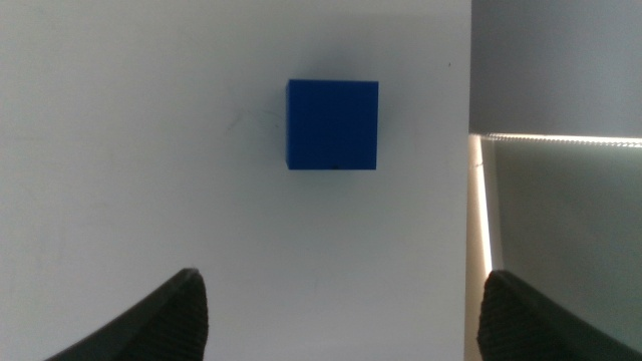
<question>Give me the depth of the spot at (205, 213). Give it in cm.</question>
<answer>That's 29.8 centimeters.</answer>
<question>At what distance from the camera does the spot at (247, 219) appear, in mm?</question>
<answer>That's 302 millimeters.</answer>
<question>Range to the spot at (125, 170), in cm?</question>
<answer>About 28.9 centimeters.</answer>
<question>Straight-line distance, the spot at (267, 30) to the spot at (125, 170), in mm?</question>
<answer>It comes to 126 millimeters.</answer>
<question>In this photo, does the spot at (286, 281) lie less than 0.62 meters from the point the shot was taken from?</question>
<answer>Yes.</answer>
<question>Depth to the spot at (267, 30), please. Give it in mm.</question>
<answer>Looks like 288 millimeters.</answer>
